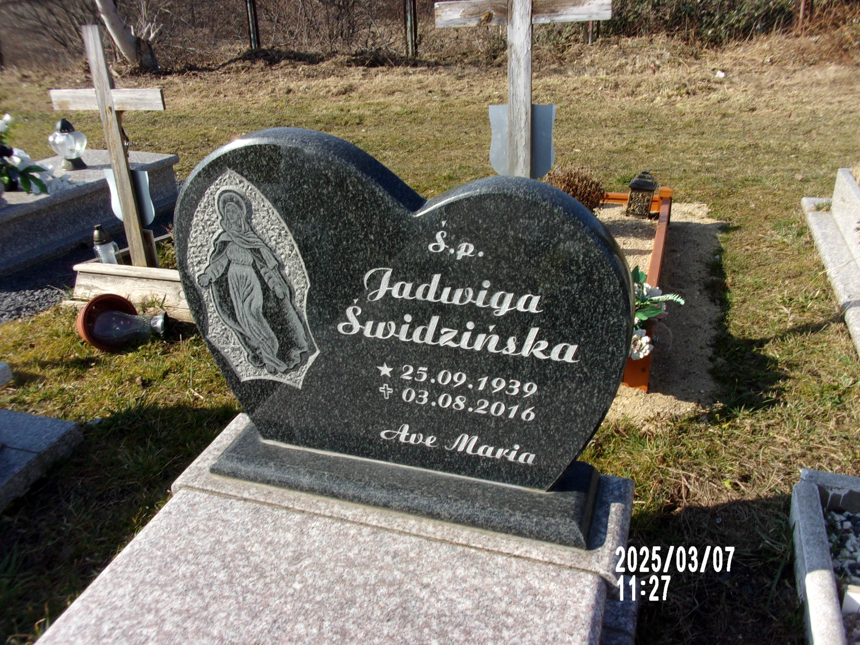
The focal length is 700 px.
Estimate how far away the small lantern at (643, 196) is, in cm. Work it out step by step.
Opposite edges: (646, 169), (638, 216)
Real span ≈ 25.9 cm
Apparent span = √((646 - 638)² + (216 - 169)²) = 48 px
Depth = focal length × real span / apparent span = 700 × 25.9 / 48 = 377.7 cm
